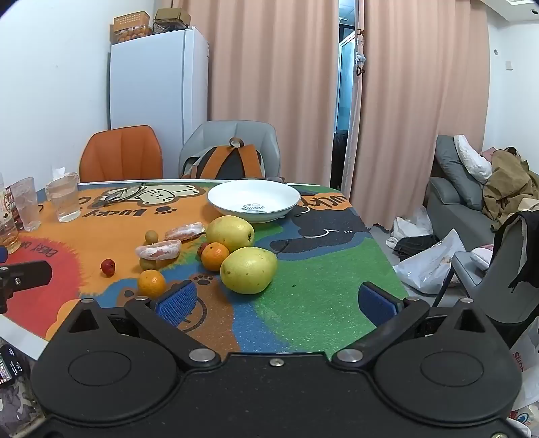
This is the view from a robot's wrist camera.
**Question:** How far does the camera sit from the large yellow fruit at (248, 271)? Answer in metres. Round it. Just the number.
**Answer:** 0.29

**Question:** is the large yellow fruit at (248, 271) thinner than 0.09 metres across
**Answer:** yes

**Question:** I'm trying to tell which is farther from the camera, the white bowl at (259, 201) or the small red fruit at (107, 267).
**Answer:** white bowl

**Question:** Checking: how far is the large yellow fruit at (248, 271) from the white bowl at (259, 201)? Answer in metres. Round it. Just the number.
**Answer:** 0.31

